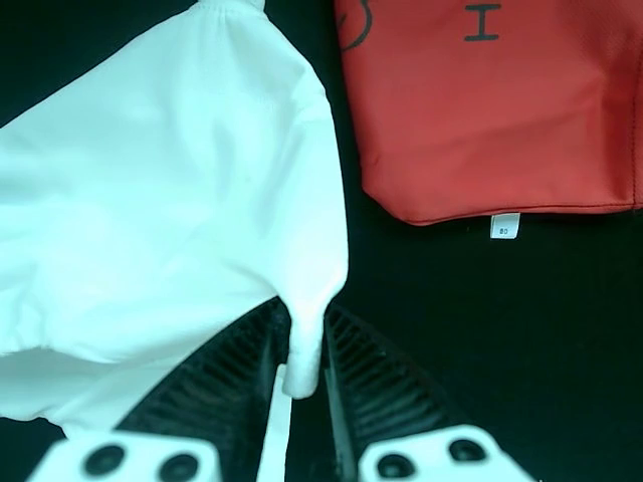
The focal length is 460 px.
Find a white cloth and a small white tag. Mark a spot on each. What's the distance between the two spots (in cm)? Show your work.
White cloth: at (173, 196), depth ≈ 20.5 cm
Small white tag: at (505, 225), depth ≈ 24.8 cm
Gap across the image ≈ 16.7 cm
Depth gap = 24.8 - 20.5 = 4.3 cm
Distance = √(gap across the image² + depth gap²) = √(16.7² + 4.3²) = 17.2 cm
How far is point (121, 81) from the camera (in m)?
0.208
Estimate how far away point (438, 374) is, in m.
0.256
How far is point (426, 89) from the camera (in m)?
0.215
